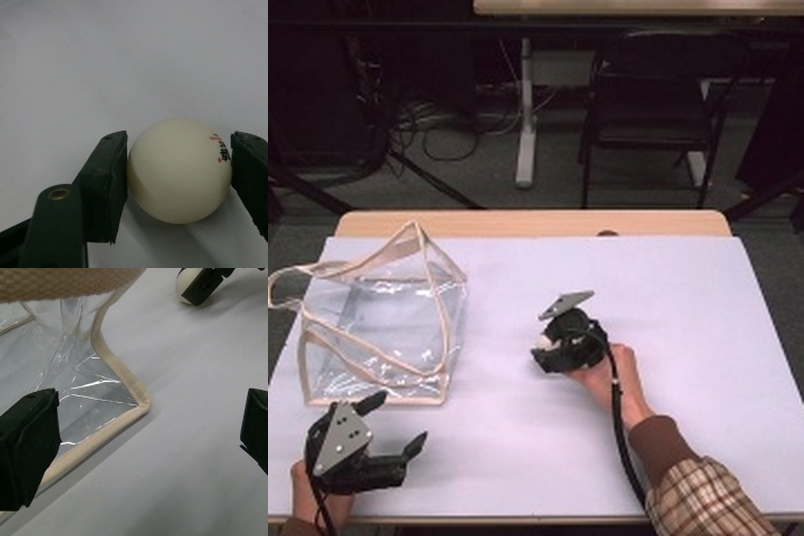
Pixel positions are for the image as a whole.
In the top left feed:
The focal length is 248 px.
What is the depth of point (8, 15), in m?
0.149
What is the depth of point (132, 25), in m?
0.150
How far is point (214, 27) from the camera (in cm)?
15.1
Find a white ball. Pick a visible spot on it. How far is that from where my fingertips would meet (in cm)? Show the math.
Where the fingertips would meet: pixel (179, 150), depth ≈ 11.2 cm
White ball: pixel (180, 169), depth ≈ 7.6 cm
Ahead = object depth − fingertip depth = 7.6 − 11.2 = -3.6 cm
Right of the fingertips ≈ -0.3 cm
Down from the fingertips ≈ 0.4 cm
Total distance = √(ahead² + right² + down²) = √((-3.6)² + (-0.3)² + 0.4²) = 3.6 cm
